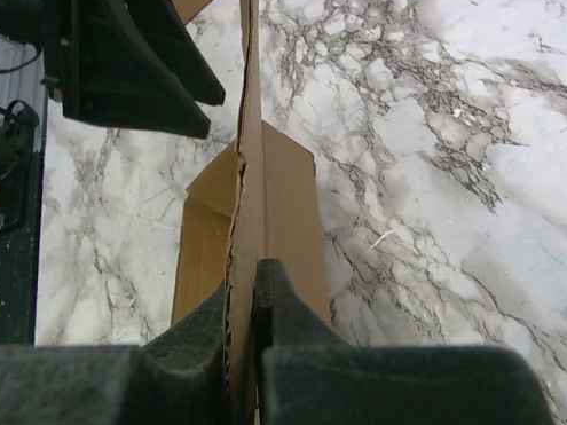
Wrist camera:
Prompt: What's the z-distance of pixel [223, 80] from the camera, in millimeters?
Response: 471 mm.

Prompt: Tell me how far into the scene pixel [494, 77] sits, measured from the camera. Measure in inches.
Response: 13.8 in.

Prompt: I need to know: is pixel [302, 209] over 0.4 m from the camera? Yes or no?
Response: No.

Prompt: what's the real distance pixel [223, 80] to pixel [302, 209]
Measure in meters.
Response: 0.248 m.

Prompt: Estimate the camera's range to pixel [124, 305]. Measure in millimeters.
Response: 367 mm.

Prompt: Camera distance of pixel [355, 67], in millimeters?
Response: 412 mm.

